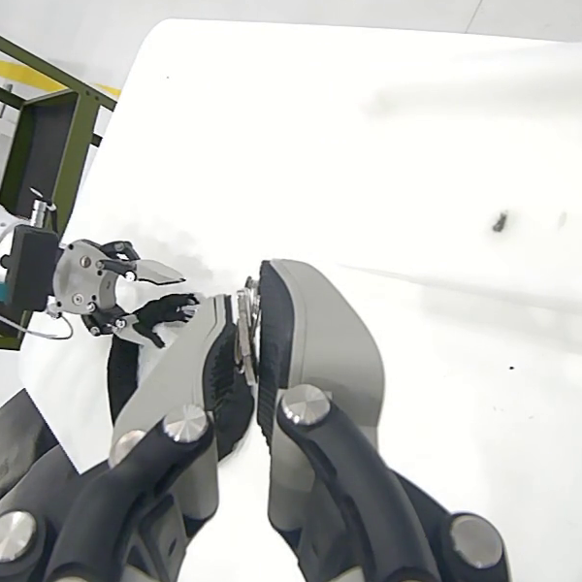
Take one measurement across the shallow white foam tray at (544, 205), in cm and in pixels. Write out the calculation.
Physical span ≈ 16.3 cm
Endpoints: (527, 302), (573, 45)
Span in pixels = √((573 − 527)² + (302 − 45)²) = 261 px
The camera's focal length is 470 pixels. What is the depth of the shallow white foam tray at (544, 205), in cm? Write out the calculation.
Distance = focal length × physical span / span in pixels = 470 × 16.3 / 261 = 29.4 cm
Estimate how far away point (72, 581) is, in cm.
6.1
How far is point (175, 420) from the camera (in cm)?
8.5
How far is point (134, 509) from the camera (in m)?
0.074
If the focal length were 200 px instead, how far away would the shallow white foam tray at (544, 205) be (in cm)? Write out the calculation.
Distance = focal length × physical span / span in pixels = 200 × 16.3 / 261 = 12.5 cm
